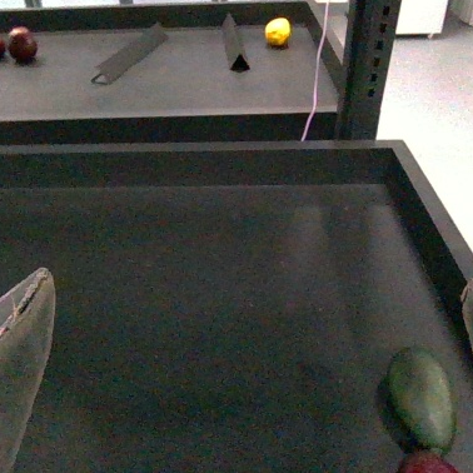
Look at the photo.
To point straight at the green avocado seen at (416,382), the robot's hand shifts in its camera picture down.
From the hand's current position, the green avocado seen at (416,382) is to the right.
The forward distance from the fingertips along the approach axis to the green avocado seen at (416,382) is 23.3 centimetres.
